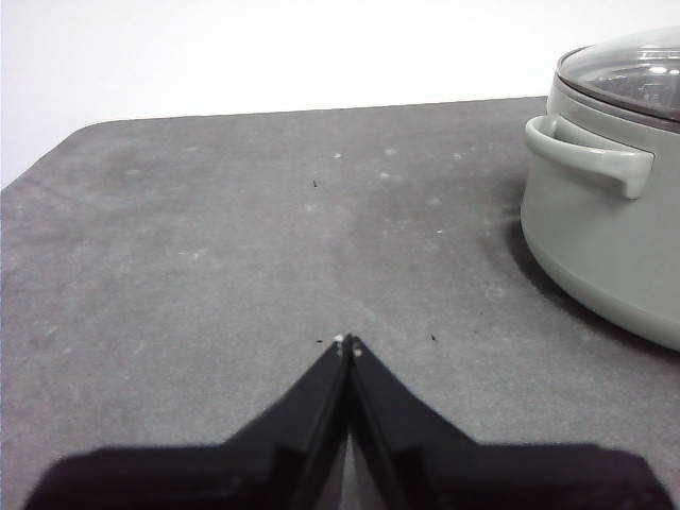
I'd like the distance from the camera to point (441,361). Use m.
0.296 m.
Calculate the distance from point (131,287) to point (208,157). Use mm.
275 mm.
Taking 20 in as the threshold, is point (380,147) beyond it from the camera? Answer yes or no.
Yes.
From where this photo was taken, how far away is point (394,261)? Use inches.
15.3 in.
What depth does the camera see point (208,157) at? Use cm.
60.2 cm.
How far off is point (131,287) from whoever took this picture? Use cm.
36.9 cm.
